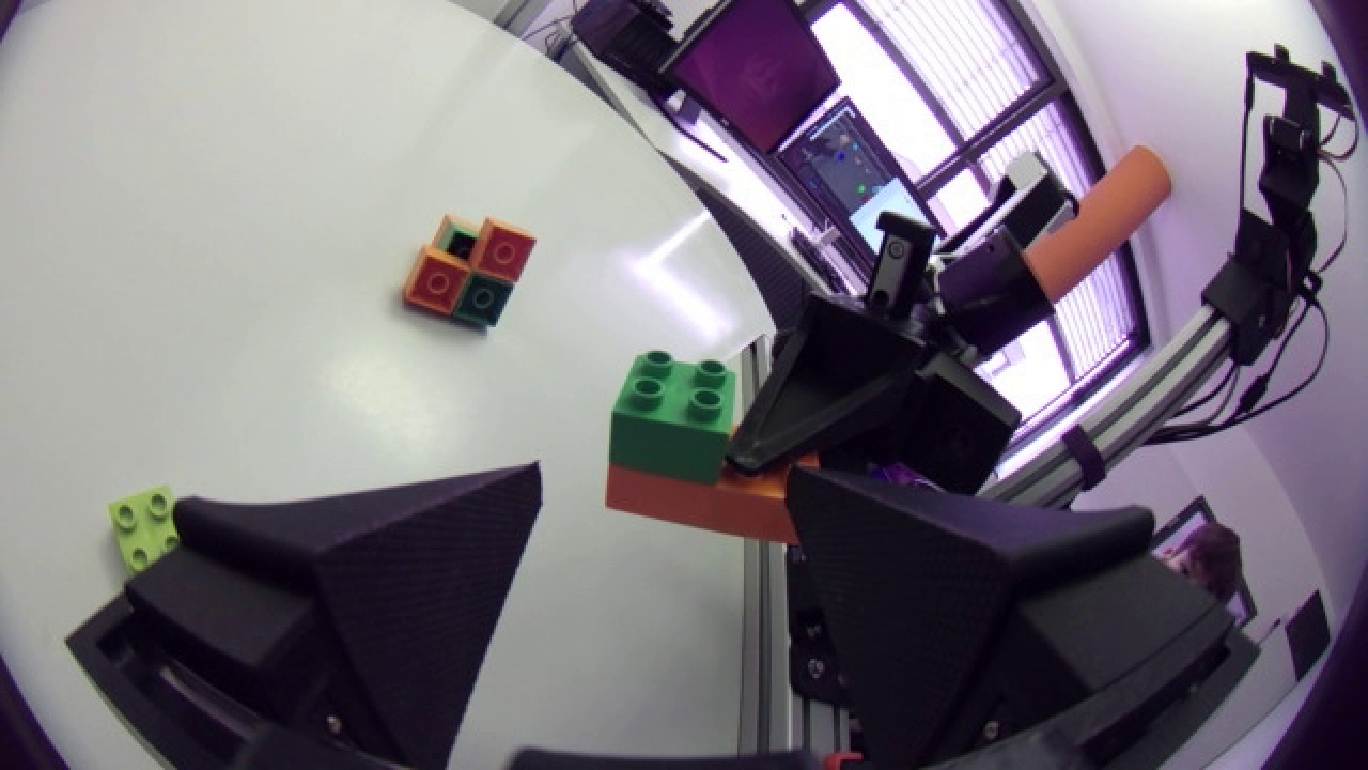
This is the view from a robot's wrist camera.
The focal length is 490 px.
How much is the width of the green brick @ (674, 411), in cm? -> Around 3.0 centimetres, I'd say.
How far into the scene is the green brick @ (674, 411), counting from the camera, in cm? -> Maybe 12.7 centimetres.
